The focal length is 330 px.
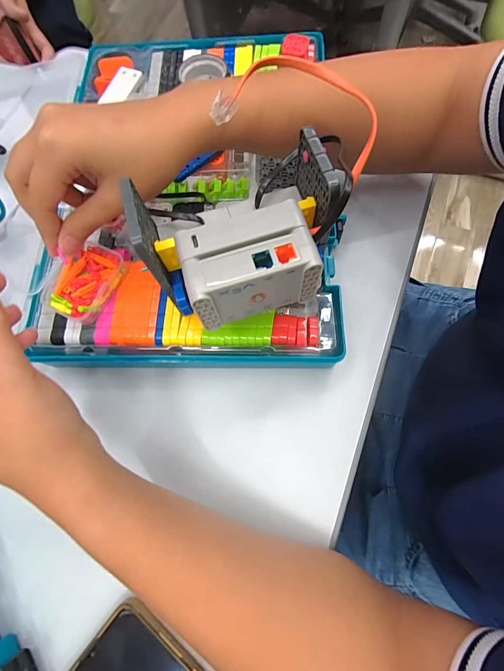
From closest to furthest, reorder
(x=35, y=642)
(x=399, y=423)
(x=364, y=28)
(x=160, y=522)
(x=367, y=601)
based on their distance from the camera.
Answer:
(x=160, y=522)
(x=367, y=601)
(x=35, y=642)
(x=399, y=423)
(x=364, y=28)

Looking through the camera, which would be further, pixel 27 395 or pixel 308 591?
pixel 308 591

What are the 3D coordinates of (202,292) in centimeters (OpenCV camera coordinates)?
(-2.6, -2.3, 17.5)

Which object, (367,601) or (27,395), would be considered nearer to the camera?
(27,395)

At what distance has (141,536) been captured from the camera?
170 mm

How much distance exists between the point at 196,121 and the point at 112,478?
8.65 inches

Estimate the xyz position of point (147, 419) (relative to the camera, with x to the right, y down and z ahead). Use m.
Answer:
(-0.088, 0.071, 0.279)

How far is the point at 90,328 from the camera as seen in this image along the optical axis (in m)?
0.268

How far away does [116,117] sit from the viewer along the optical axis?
7.83 inches

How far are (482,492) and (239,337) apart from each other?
0.633 ft

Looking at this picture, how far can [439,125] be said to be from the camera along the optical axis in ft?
0.819

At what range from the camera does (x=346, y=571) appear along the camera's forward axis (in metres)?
0.219

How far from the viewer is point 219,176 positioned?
31.3 cm

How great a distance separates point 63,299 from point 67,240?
0.053 meters

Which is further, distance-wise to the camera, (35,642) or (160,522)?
(35,642)

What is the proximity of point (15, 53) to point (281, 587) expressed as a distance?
784 millimetres

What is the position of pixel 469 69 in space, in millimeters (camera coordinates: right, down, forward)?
(154, -189, 234)

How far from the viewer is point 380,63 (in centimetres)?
23.7

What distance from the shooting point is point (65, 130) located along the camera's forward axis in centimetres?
18.8

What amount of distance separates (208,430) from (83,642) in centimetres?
16.8

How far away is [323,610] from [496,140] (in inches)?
12.78

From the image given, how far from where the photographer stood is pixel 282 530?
0.832 ft

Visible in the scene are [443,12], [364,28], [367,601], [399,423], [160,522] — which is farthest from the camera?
[364,28]
